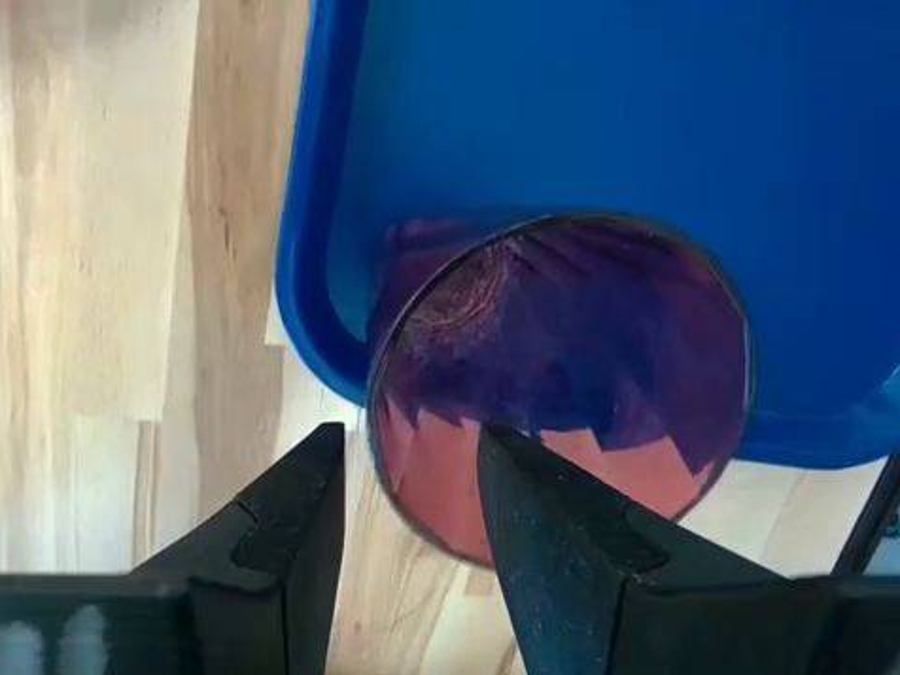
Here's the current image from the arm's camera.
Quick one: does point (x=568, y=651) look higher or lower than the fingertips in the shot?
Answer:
Lower.
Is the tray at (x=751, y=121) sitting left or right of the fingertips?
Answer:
right
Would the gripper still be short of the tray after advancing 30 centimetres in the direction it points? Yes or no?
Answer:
No.
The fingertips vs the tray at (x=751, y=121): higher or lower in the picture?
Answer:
Lower.
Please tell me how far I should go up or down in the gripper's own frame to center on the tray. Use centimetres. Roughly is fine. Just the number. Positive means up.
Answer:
+6
